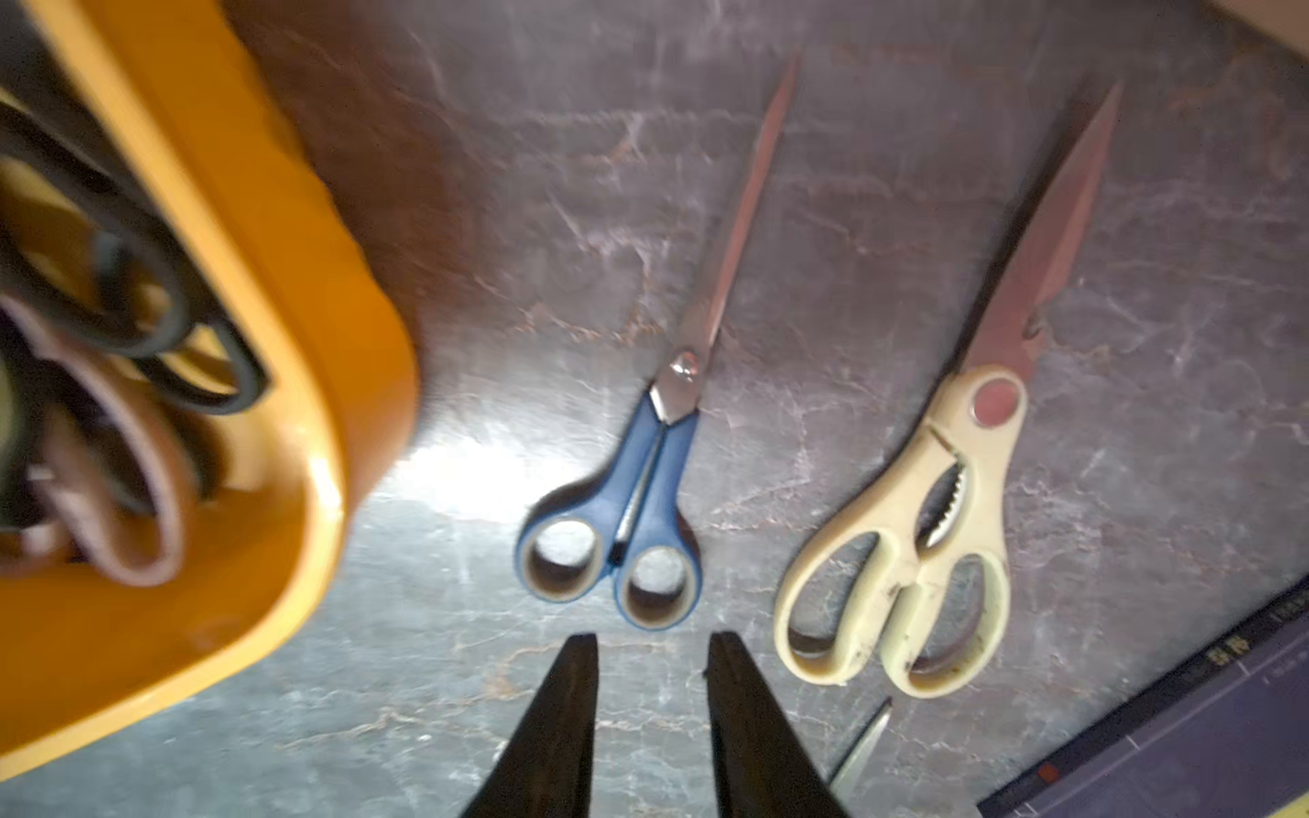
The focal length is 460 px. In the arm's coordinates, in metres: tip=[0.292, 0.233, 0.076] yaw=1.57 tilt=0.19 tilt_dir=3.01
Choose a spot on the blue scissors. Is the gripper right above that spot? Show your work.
Blue scissors: pixel (656, 441)
Where the gripper would land: (644, 512)
Gap right in the image ~ 0.004 m
Gap up in the image ~ 0.023 m
Image right, in the arm's axes = (cos(yaw), sin(yaw)) = (cos(1.57), sin(1.57)) = (0.001, 1.000)
Image up, in the arm's axes = (-sin(yaw), cos(yaw)) = (-1.000, 0.001)
Move = gap right * image right + gap up * image up = 0.004 * (0.001, 1.000) + 0.023 * (-1.000, 0.001) = (-0.023, 0.004) m
New position = tip + move = (0.292, 0.233) + (-0.023, 0.004) = (0.269, 0.237) m
Distance to move = sqrt((-0.023)**2 + 0.004**2) = 0.023 m
Lined up (within 0.02 m)? 0.023 >= 0.02, so no
